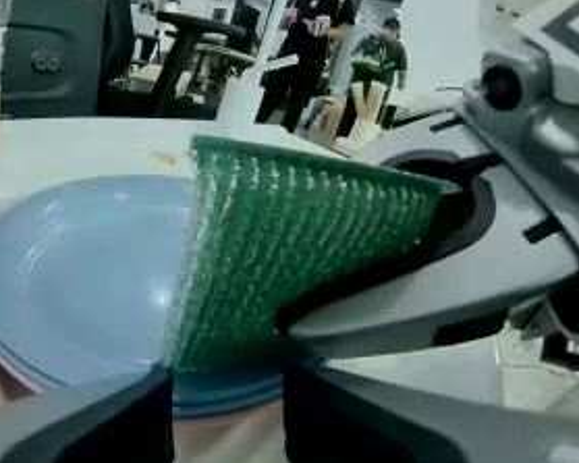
Of the scrubber at 283,256 and the plate at 88,285, the one farther from the camera is the plate.
Looking at point 299,229 and point 243,430, the camera sits closer to point 299,229.
In the real scene, the plate at 88,285 and point 299,229 are separated by 15.2 cm, point to point.
Taking depth into account, point 179,318 and the scrubber at 283,256 are 4.8 cm apart.
